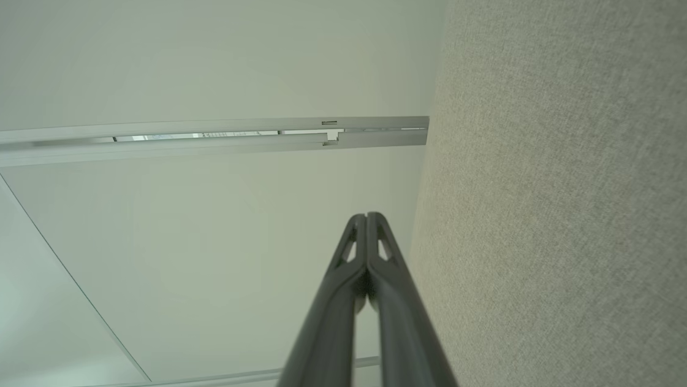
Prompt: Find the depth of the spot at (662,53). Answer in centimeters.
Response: 11.4

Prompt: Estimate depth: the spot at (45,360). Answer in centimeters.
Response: 96.2

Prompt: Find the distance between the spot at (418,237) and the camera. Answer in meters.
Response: 0.441

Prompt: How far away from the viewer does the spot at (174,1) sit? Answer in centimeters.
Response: 53.2

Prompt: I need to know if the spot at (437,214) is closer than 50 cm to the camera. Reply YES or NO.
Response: YES

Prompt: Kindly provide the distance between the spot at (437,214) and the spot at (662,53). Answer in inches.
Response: 10.2

